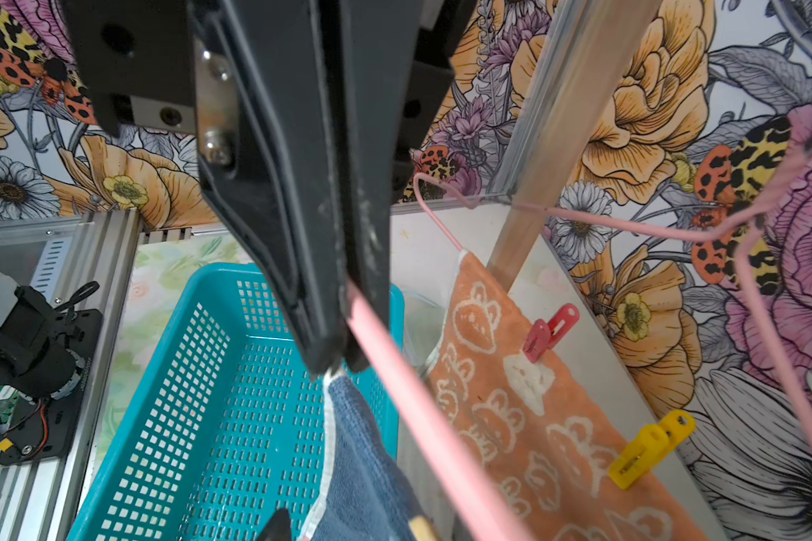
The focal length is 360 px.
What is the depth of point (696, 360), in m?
0.430
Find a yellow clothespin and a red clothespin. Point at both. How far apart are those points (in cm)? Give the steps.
Yellow clothespin: at (659, 437), depth ≈ 18.5 cm
Red clothespin: at (545, 335), depth ≈ 23.7 cm
Difference across the image ≈ 5.8 cm
Depth difference = 23.7 - 18.5 = 5.2 cm
Straight-line distance = sqrt(difference across the image^2 + depth difference^2) = sqrt(5.8^2 + 5.2^2) = 7.8 cm
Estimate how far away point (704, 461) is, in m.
0.438
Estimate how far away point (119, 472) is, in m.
0.324
